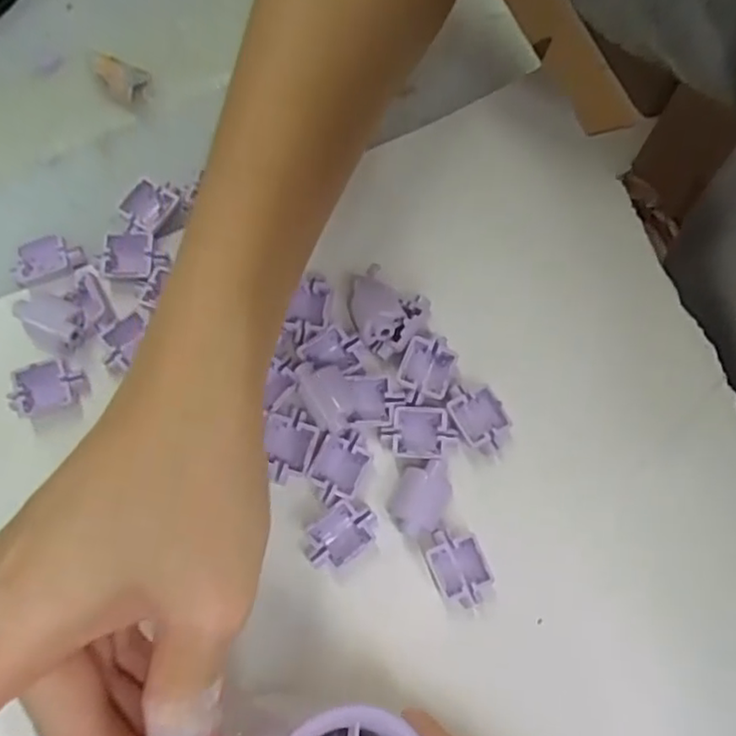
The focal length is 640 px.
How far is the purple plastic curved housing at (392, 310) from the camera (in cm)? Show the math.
Edge pixels: (353, 275), (404, 349)
Actual size ≈ 3.5 cm
Apparent size = √((404 - 353)² + (349 - 275)²) = 90 px
Distance = focal length × actual size / apparent size = 640 × 3.5 / 90 = 24.9 cm
